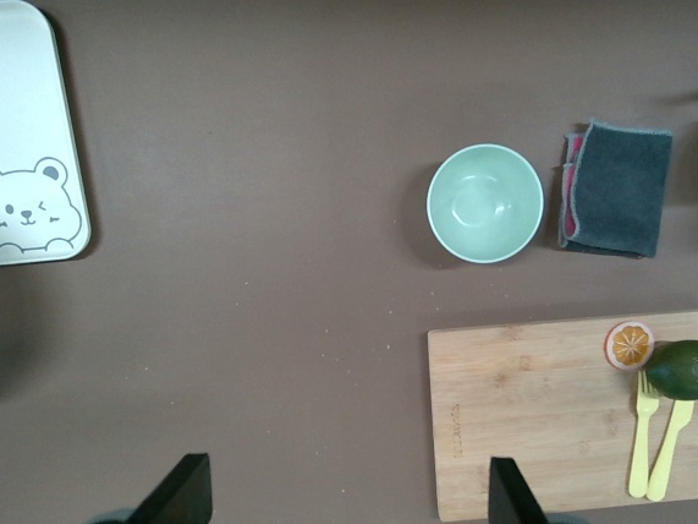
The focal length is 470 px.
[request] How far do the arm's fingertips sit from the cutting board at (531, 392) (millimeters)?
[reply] 432
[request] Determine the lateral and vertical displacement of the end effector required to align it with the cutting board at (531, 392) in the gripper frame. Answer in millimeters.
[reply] right by 184 and down by 97
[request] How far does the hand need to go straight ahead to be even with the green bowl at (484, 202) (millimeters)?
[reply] 371
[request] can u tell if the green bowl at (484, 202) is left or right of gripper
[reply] right
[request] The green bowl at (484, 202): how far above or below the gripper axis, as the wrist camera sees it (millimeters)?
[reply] up by 120
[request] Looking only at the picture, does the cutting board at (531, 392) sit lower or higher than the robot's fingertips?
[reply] higher
